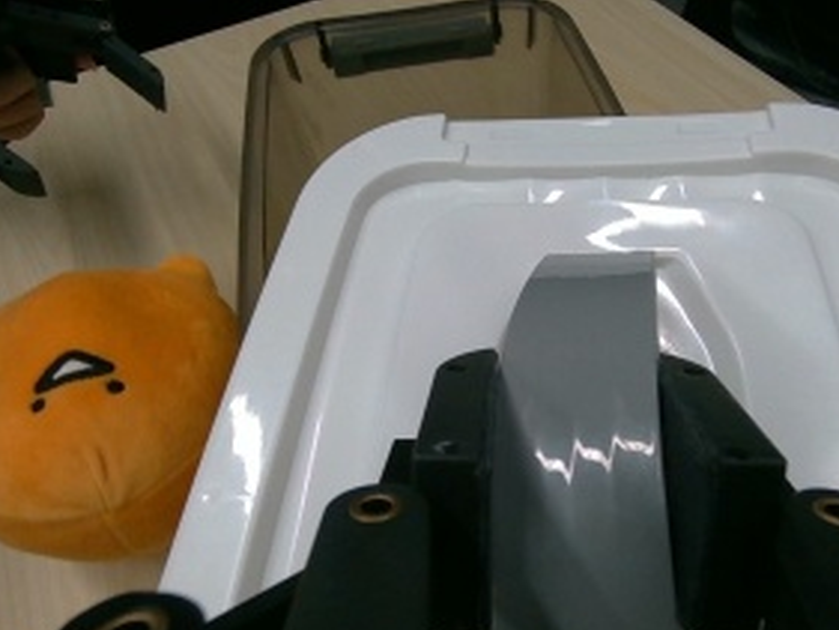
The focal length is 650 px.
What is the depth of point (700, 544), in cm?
7.3
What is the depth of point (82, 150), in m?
0.49
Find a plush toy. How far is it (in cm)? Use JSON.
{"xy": [94, 368], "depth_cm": 24.8}
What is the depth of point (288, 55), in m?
0.34
